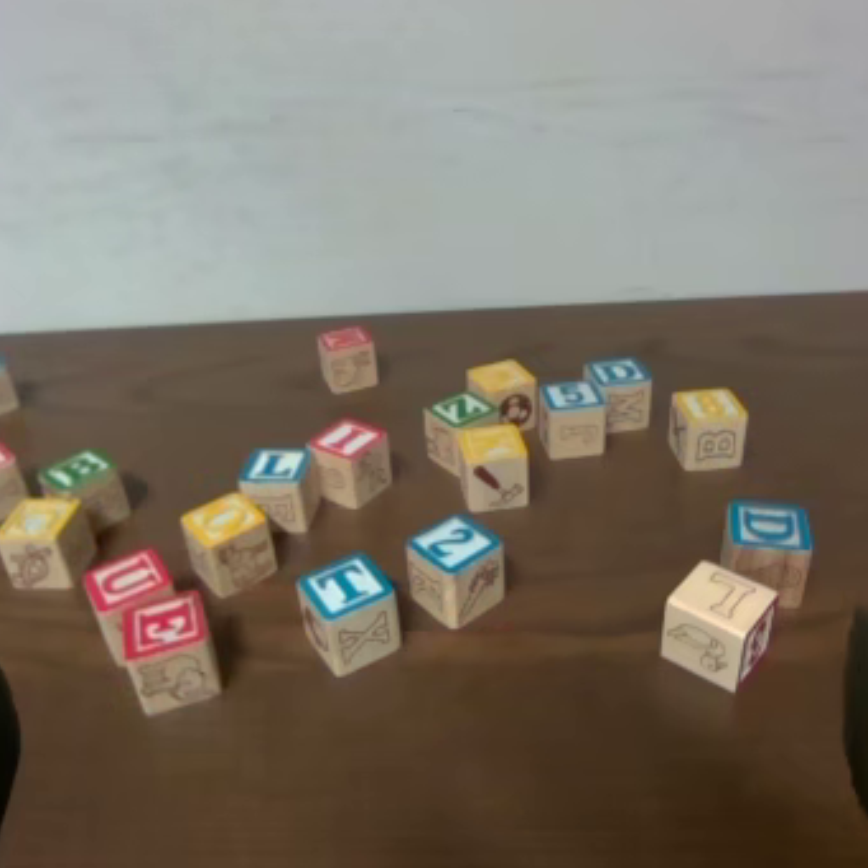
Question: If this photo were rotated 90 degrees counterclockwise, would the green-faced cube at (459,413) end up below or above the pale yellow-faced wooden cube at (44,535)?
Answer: Above.

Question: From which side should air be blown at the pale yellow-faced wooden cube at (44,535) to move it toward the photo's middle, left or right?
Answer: Left.

